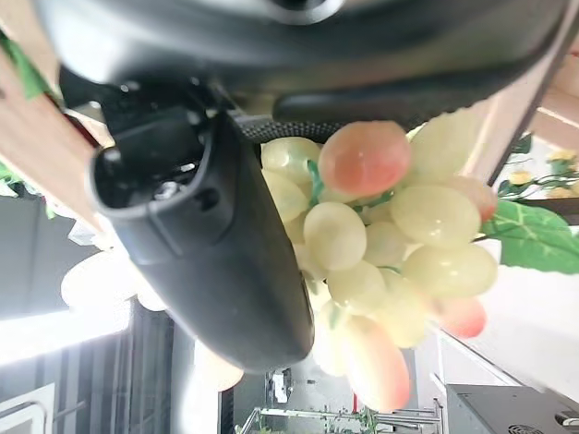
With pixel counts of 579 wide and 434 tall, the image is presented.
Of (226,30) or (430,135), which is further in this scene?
(430,135)

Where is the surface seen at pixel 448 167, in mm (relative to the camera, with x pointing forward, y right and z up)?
(99, 57, 18)

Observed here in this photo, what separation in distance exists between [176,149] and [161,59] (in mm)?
16

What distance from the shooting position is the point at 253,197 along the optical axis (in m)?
0.06

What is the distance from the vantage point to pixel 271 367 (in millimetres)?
85

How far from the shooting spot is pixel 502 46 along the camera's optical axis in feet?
0.15

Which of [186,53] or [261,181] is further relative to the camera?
[261,181]

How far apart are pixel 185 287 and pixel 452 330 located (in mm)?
103

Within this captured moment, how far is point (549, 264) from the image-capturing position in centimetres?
11.2

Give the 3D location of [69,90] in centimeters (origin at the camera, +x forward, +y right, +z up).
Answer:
(4.9, -3.9, 2.2)

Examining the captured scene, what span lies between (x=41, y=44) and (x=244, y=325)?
0.26 meters

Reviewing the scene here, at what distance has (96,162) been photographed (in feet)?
0.18

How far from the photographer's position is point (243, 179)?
0.199 ft

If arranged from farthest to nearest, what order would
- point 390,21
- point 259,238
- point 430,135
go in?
point 430,135
point 259,238
point 390,21

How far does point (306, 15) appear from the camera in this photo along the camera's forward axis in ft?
0.14

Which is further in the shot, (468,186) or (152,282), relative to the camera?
(468,186)

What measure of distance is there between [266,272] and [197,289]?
0.02m

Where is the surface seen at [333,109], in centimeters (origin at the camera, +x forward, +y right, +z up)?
(5.7, 0.9, 2.2)

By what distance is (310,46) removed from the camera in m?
0.04

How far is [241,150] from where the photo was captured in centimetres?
6.1

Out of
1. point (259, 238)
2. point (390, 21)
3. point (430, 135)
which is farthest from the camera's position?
point (430, 135)

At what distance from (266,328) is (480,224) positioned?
9.1cm

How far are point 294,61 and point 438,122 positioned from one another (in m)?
0.07
